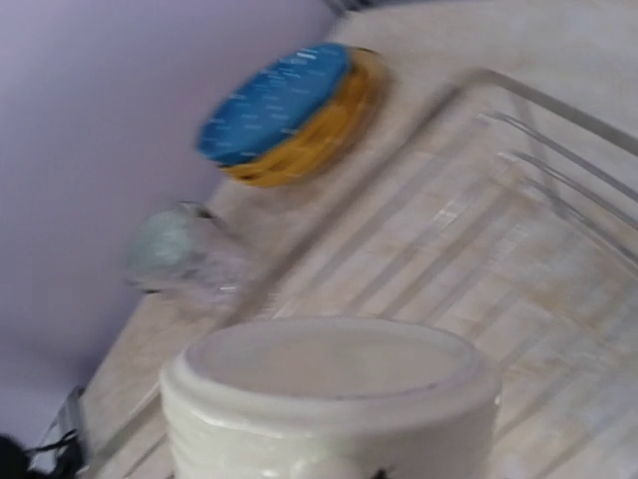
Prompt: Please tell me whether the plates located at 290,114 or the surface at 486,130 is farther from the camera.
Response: plates located at 290,114

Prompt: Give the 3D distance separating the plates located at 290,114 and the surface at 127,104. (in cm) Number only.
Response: 27.7

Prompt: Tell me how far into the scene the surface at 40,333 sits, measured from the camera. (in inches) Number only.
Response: 27.3

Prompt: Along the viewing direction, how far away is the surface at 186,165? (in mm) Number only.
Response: 723

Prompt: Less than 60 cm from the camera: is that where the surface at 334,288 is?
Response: Yes

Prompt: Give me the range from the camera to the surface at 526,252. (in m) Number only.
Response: 0.314

